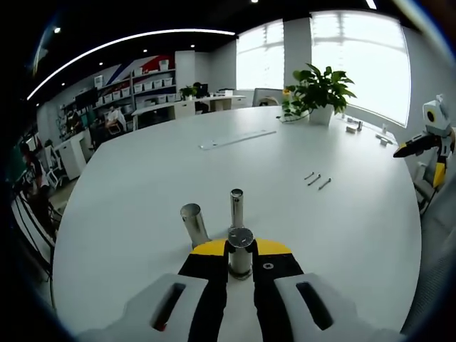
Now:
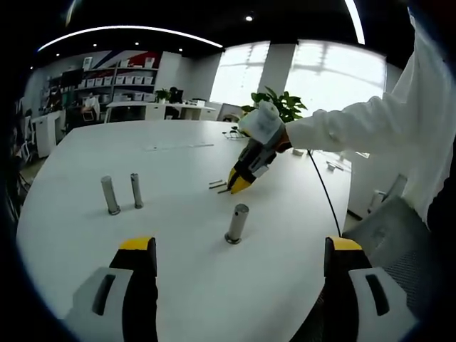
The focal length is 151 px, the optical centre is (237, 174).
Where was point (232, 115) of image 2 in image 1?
[267, 98]
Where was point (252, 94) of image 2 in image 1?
[294, 73]
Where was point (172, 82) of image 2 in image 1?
[194, 78]
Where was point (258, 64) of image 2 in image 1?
[277, 44]
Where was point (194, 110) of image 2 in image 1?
[223, 101]
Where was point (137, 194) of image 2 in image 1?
[239, 217]
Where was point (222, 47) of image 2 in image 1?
[235, 34]
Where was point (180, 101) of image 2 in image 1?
[207, 94]
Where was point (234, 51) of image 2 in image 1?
[248, 36]
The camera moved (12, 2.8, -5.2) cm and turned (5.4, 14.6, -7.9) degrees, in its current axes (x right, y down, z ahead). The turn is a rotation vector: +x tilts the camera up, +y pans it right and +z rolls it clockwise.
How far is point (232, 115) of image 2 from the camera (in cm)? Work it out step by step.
Match in image 1: (267, 98)
Lens distortion: too large to triangulate
Depth by eye ≈ 200.2 cm
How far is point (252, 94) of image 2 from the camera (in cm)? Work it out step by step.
Match in image 1: (294, 73)
Lens distortion: too large to triangulate
Depth by eye ≈ 87.2 cm
